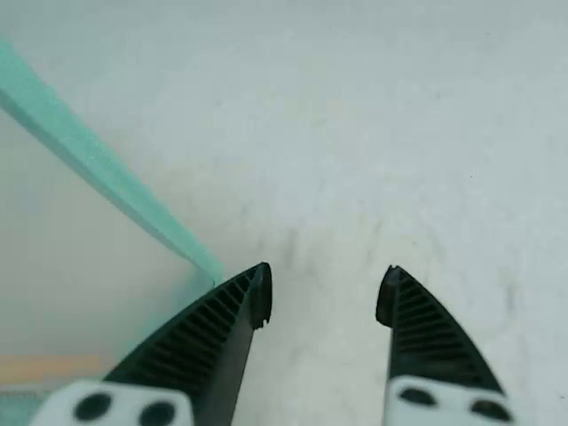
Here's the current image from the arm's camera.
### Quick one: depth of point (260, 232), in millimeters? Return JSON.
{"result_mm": 250}

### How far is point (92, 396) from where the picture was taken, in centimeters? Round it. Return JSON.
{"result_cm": 8}

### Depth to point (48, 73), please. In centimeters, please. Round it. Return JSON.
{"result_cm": 37}

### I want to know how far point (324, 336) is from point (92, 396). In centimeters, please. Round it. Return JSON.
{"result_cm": 15}

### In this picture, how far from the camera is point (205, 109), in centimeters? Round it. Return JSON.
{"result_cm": 31}

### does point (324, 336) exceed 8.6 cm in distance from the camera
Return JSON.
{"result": true}

